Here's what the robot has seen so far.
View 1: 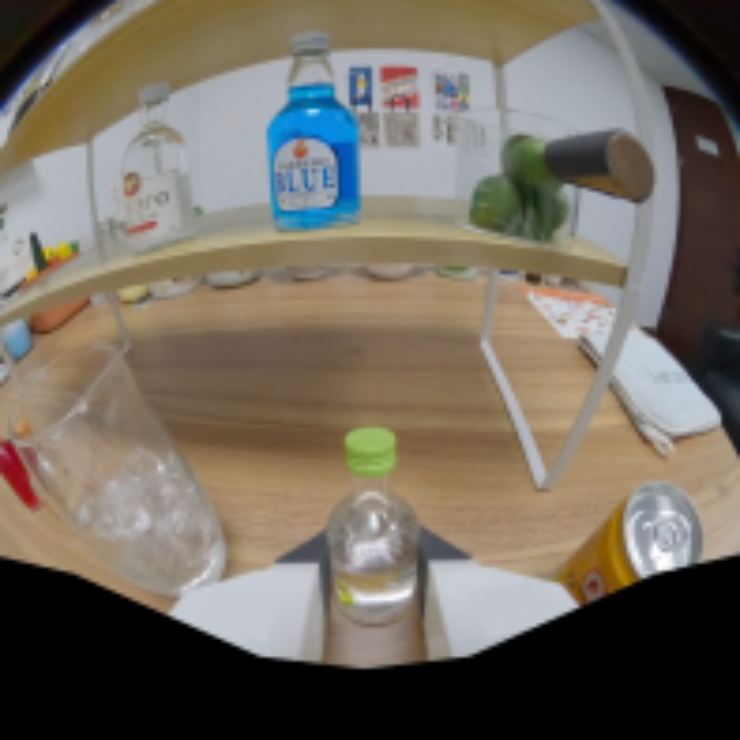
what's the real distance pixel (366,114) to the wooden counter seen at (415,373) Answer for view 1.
1.795 m.
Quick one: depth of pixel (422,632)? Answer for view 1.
0.124 m.
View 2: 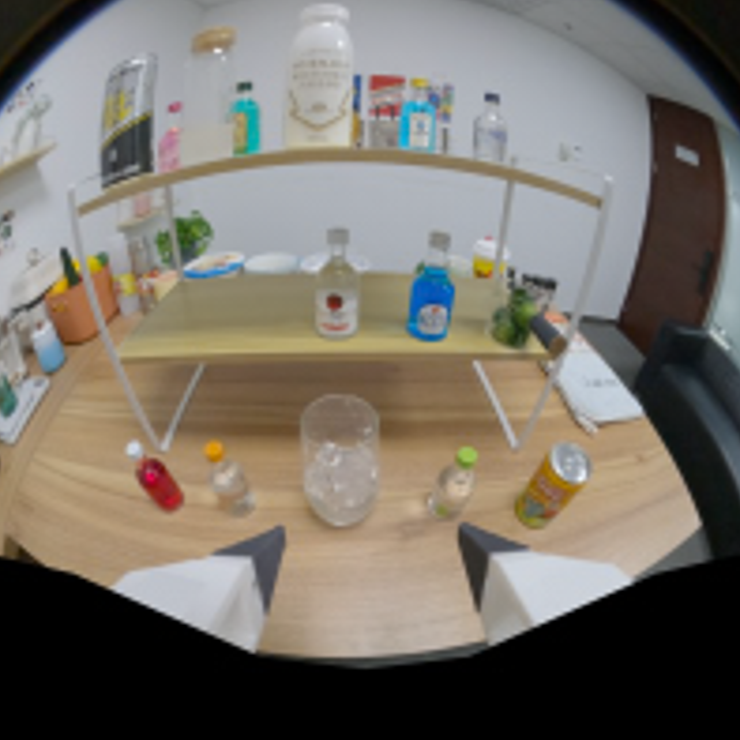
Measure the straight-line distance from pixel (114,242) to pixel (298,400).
0.623 m.
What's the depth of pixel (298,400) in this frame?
0.465 m.
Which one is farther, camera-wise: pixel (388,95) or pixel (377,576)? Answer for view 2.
Pixel (388,95).
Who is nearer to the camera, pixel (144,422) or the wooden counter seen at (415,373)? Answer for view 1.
Pixel (144,422).
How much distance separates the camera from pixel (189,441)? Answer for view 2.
0.386 m.
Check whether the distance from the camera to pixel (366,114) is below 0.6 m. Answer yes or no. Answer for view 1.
No.
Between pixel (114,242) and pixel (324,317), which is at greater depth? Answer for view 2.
Pixel (114,242).
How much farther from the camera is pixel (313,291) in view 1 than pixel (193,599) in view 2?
0.447 m.
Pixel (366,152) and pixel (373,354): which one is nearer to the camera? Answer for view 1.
Pixel (373,354).
